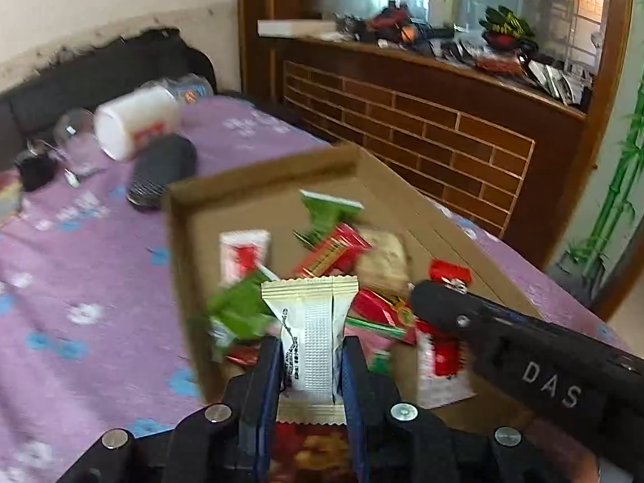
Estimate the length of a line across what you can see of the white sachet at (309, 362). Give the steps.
Real span ≈ 5.3 cm
Opposite edges: (309, 277), (309, 424)
Span in the image = 424 - 277 = 147 px
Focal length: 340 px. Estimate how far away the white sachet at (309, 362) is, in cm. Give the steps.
Distance from the camera = focal length × real span / span in the image = 340 × 5.3 / 147 = 12.3 cm
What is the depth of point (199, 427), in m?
0.07
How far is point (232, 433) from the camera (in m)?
0.08
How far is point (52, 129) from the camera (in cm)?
100.0
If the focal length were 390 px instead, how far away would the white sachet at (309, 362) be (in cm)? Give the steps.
Distance from the camera = focal length × real span / span in the image = 390 × 5.3 / 147 = 14.1 cm
